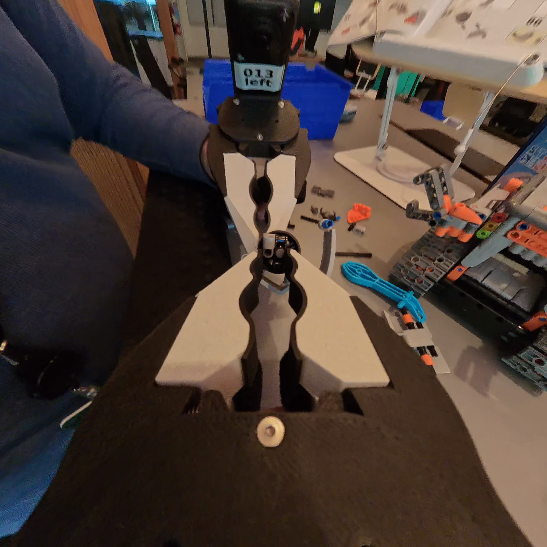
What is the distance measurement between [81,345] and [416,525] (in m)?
0.217

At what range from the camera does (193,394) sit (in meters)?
0.061

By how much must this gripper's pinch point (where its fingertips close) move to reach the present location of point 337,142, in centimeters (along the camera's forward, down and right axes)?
(37.3, -28.6, 14.7)

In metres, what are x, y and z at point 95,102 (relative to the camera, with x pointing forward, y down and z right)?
(0.292, -0.217, -0.226)

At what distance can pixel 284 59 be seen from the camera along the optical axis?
0.558 ft

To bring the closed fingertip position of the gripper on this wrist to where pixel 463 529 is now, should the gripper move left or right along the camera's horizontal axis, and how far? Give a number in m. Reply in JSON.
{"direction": "right", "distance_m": 0.031}

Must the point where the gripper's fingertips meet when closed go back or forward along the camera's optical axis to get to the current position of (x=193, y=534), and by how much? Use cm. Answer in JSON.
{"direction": "back", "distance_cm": 11.5}

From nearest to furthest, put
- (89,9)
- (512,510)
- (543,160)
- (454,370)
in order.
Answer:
1. (512,510)
2. (454,370)
3. (543,160)
4. (89,9)

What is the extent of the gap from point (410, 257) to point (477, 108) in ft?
7.334

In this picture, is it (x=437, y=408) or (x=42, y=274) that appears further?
(x=42, y=274)

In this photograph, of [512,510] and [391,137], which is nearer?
[512,510]

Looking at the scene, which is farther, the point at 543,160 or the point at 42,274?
the point at 543,160

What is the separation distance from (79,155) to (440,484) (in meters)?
0.873

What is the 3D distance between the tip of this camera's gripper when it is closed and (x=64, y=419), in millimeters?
205

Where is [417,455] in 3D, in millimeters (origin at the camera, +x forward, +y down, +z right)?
(46, 37, 29)

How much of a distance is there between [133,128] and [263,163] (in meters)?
0.215

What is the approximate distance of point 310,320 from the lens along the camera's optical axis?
0.083 meters

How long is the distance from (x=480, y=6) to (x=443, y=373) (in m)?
0.421

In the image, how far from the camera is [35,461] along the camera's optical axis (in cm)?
17.8

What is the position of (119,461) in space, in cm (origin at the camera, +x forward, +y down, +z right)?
(4.5, 3.7, -3.0)

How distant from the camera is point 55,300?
15.5cm

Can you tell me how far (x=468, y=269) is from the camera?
0.730 feet

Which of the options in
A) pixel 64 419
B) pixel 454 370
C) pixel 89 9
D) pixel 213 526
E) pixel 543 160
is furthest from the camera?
pixel 89 9

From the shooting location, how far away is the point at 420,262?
8.90 inches

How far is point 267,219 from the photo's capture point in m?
0.191

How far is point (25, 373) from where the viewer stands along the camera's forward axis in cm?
13.8

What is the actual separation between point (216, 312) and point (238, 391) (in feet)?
0.340
